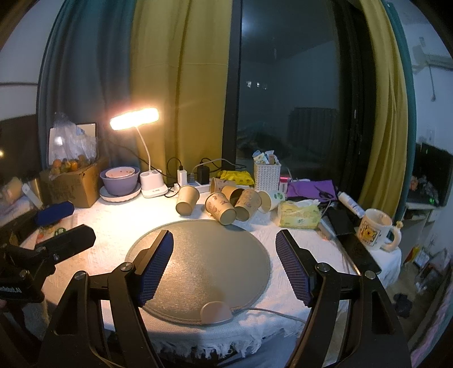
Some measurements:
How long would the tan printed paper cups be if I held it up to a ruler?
10.0 cm
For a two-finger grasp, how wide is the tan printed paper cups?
6.2 cm
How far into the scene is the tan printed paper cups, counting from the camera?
46.2 cm
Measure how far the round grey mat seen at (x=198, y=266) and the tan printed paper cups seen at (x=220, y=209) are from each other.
17.4 cm
